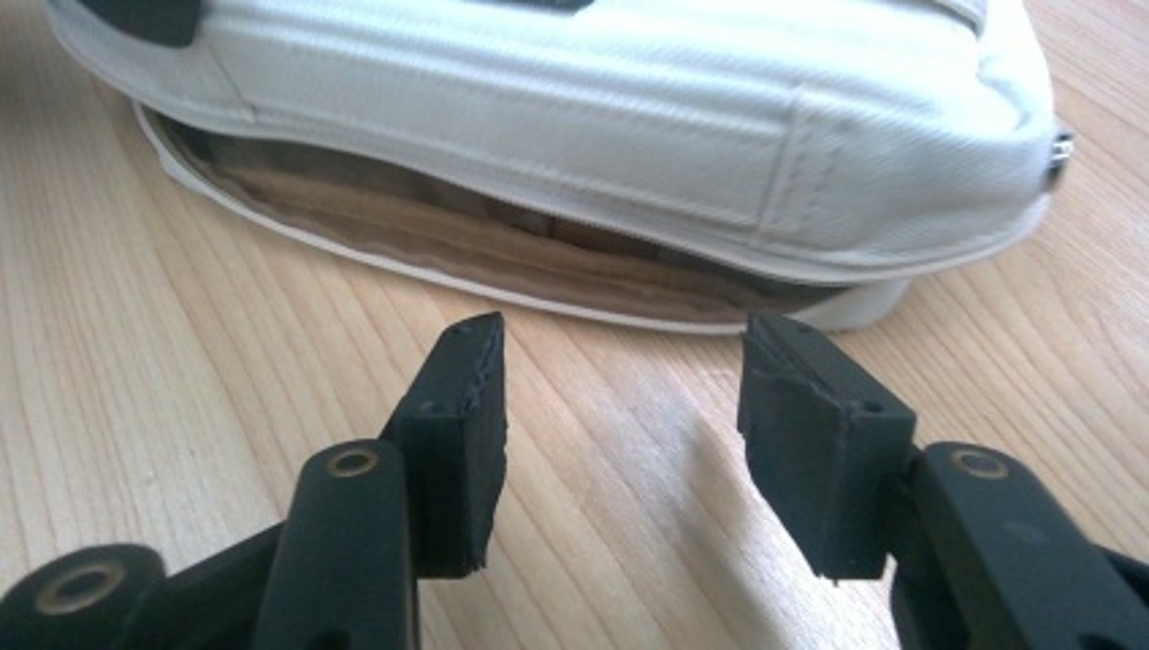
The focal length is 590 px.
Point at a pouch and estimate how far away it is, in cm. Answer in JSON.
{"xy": [611, 93], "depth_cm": 9.8}
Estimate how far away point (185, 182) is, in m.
0.161
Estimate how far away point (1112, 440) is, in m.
0.123
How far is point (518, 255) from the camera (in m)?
0.143
